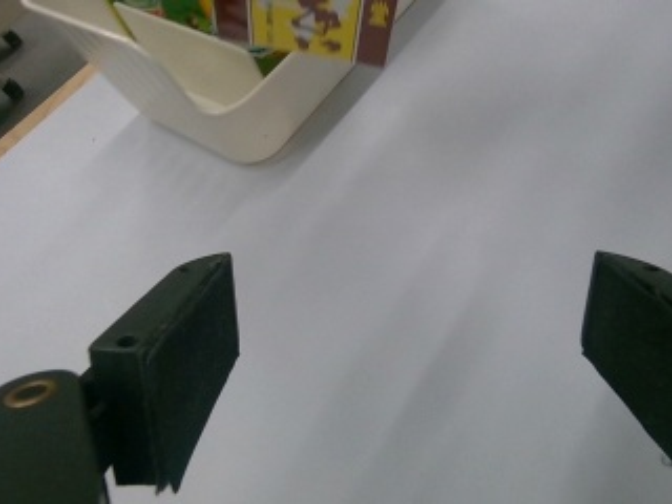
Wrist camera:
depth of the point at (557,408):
7 in.
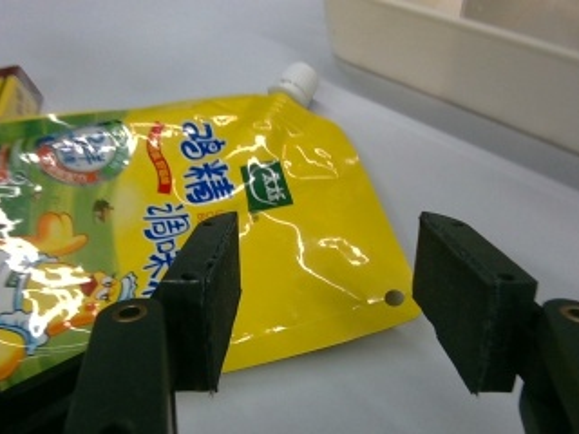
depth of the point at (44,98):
10 in.
